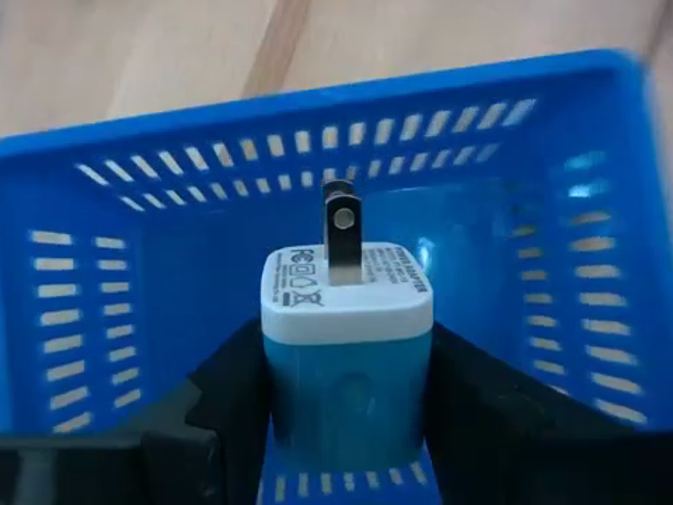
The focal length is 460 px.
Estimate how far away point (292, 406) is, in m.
0.083
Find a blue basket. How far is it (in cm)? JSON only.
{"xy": [139, 209], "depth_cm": 14.9}
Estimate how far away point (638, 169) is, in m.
0.098
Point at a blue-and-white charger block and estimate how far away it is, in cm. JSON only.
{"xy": [345, 331], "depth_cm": 7.9}
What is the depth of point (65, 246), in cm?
12.4
